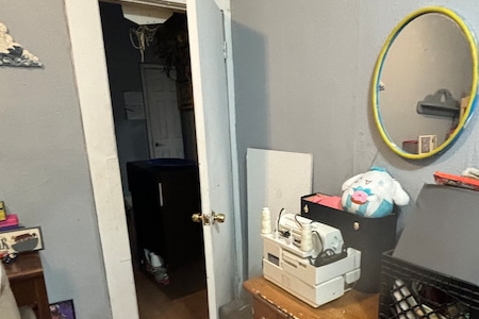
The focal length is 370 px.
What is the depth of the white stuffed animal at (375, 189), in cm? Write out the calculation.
Edge pixels: (340, 195), (409, 196)
Real size ≈ 24.2 cm
Size in the image = √((409 - 340)² + (196 - 195)²) = 69 px
Distance = focal length × real size / size in the image = 370 × 24.2 / 69 = 129.8 cm
